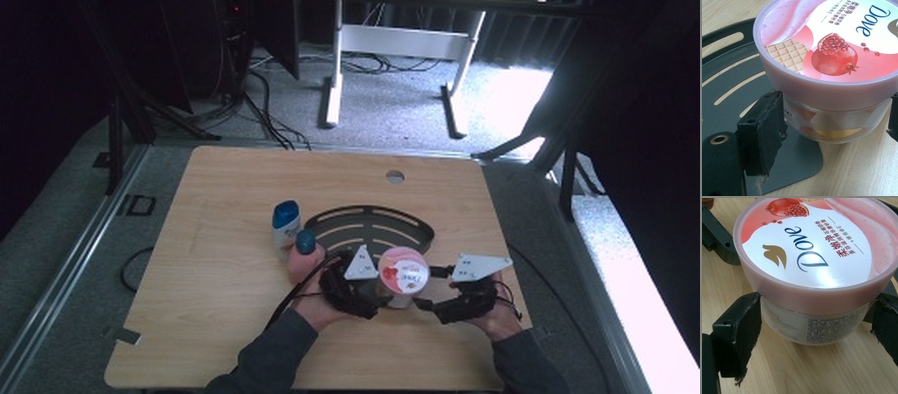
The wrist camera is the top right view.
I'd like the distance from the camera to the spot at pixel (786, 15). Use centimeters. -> 9.6 cm
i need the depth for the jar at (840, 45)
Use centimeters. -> 8.2 cm
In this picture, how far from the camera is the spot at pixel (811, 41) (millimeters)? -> 85 mm
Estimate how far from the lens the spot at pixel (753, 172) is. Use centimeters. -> 7.3 cm
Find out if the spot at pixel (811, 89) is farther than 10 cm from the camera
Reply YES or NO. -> NO
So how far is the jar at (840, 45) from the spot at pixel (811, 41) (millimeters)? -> 14 mm
